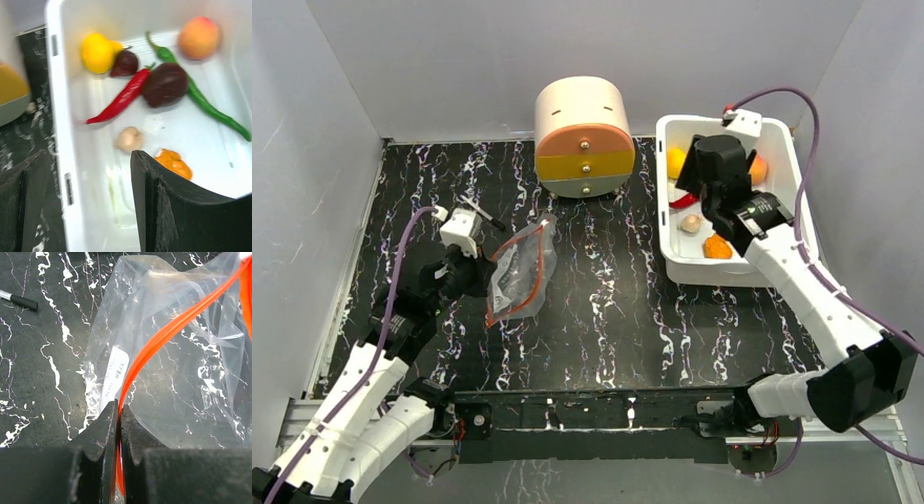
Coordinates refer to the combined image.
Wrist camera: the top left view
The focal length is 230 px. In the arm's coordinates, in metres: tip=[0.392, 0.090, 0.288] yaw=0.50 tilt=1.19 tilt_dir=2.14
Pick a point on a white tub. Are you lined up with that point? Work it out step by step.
White tub: at (60, 104)
Where the gripper would land if it went straight down: (120, 183)
Gap right in the picture ≈ -0.066 m
Gap up in the picture ≈ 0.095 m
Picture right, in the arm's axes = (cos(yaw), sin(yaw)) = (cos(0.50), sin(0.50)) = (0.878, 0.479)
Picture up, in the arm's axes = (-sin(yaw), cos(yaw)) = (-0.479, 0.878)
Move = gap right * picture right + gap up * picture up = -0.066 * (0.878, 0.479) + 0.095 * (-0.479, 0.878) = (-0.103, 0.052) m
Target = tip + move = (0.392, 0.090) + (-0.103, 0.052) = (0.289, 0.142) m
Length of the move = sqrt((-0.103)^2 + 0.052^2) = 0.115 m
Lined up (within 0.02 m)? 0.115 >= 0.02, so no
